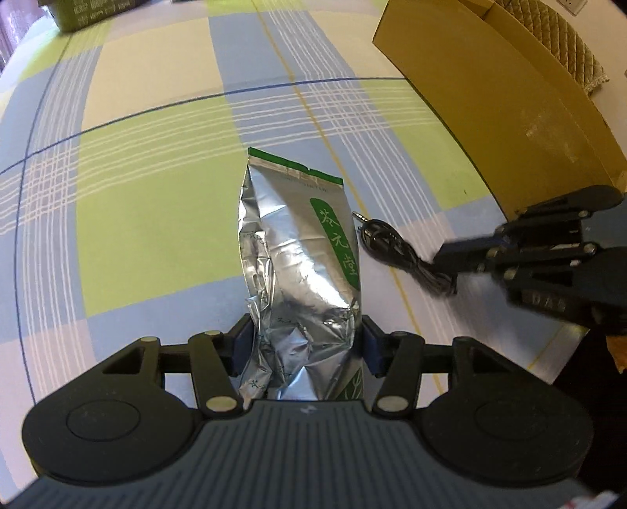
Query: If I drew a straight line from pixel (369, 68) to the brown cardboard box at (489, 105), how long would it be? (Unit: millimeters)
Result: 150
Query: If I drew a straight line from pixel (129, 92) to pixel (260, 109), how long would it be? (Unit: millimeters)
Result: 140
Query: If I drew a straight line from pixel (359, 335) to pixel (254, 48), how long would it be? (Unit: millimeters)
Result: 315
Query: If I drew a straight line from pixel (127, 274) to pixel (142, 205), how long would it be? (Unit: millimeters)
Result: 53
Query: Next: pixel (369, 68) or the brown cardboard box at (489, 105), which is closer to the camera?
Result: brown cardboard box at (489, 105)
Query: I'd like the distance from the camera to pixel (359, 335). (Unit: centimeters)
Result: 12.2
